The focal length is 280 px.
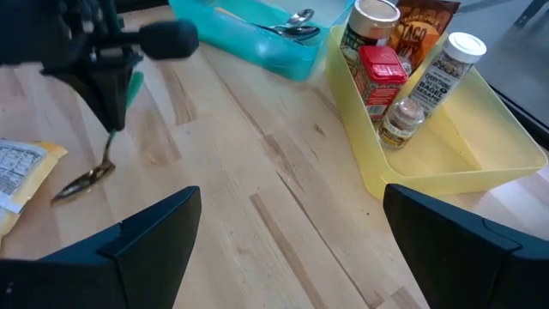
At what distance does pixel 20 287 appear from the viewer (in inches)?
1.52

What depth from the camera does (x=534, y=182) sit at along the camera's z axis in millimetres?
356

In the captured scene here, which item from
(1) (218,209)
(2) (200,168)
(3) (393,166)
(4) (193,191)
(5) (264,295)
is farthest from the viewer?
(3) (393,166)

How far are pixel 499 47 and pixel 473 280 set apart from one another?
110.45 inches

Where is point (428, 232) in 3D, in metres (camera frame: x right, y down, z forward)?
(0.048, 0.025, 0.087)

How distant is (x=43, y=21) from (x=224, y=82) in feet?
0.805

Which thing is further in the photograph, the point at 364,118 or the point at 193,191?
the point at 364,118

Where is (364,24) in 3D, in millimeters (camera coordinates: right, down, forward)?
(111, -157, 341)

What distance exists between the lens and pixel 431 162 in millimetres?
360

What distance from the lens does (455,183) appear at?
0.303 m

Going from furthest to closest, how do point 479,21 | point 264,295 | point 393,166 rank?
point 479,21 > point 393,166 > point 264,295

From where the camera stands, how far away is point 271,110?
0.385 meters

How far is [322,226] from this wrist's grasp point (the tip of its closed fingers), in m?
0.201

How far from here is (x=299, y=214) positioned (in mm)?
303

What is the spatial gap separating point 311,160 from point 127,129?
230 millimetres

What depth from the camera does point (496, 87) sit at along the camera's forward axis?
0.447 m

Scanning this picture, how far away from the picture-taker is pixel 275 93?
0.404 m

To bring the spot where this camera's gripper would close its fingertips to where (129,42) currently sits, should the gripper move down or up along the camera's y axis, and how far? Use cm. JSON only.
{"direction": "up", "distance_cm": 11.5}

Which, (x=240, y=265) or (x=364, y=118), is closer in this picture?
(x=240, y=265)

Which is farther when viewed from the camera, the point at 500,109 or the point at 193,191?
the point at 500,109

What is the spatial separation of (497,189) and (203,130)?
0.375m

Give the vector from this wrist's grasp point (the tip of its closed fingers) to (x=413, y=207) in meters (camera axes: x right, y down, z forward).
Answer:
(0.036, 0.000, -0.015)

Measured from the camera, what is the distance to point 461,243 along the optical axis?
0.246ft

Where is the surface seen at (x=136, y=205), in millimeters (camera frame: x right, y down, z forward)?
(-143, 54, 290)

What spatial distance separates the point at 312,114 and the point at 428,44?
189 mm

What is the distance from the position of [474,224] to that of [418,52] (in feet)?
1.287

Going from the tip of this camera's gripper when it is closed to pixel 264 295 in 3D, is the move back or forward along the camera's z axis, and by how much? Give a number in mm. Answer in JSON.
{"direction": "forward", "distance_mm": 145}
